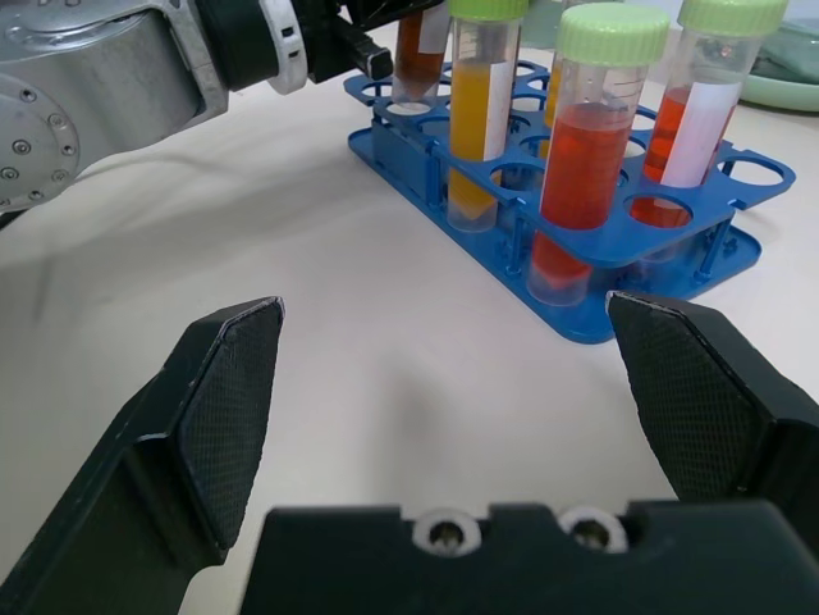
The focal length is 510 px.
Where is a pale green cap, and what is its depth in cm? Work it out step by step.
Pixel: (602, 35)
Edges: (560, 29), (665, 40)
Size in pixels = √((665 - 560)² + (40 - 29)²) = 106 px
Physical size ≈ 3.1 cm
Distance = focal length · physical size / size in pixels = 510 · 3.1 / 106 = 14.9 cm
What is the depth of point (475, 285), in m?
0.24
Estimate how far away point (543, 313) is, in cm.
21.8
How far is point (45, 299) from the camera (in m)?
0.24
